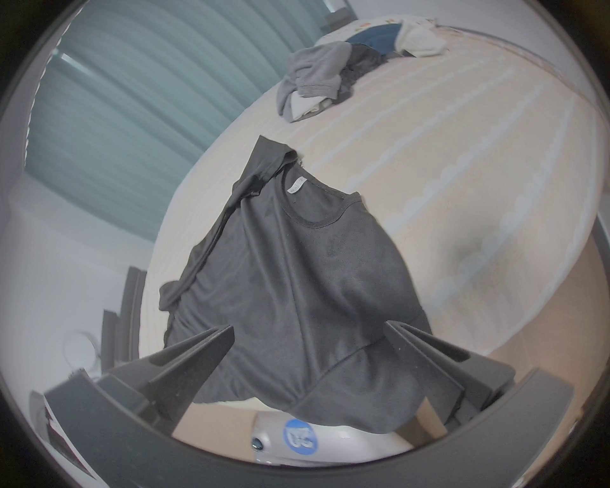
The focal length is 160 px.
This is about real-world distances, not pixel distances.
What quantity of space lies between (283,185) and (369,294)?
0.206 metres

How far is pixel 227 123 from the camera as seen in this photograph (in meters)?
1.188

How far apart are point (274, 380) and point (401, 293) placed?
0.156 m

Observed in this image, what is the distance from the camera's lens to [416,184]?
14.5cm

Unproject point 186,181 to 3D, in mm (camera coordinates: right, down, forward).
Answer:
(-839, -446, 978)

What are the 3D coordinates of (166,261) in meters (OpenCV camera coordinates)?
(-0.561, 0.072, 0.547)

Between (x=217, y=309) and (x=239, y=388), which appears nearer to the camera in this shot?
(x=239, y=388)

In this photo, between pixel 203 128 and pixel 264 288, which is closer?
pixel 264 288

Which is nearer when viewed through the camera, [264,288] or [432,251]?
[432,251]

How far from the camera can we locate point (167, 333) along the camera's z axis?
329mm

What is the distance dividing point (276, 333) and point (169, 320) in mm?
394

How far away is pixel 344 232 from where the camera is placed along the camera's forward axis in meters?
0.168

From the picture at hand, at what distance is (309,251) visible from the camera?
18.4 centimetres

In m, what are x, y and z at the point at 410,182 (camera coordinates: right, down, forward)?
(0.113, -0.066, 0.149)

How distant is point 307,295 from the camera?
16.2 cm

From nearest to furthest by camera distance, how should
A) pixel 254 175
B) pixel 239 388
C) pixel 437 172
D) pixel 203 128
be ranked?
pixel 437 172, pixel 239 388, pixel 254 175, pixel 203 128

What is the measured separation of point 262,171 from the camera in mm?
281

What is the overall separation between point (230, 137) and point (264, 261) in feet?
2.672

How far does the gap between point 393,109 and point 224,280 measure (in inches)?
15.67

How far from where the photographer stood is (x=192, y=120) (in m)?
1.049

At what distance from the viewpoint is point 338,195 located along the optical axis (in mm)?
194

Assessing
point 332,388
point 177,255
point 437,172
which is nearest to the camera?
point 332,388

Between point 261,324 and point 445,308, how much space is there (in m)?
0.188
